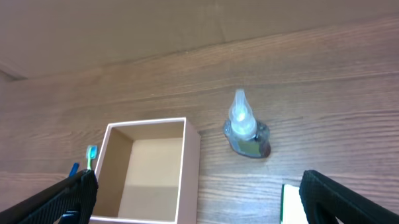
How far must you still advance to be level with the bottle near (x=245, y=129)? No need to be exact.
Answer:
About 23 centimeters.
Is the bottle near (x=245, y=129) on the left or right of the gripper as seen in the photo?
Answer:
Looks like right.
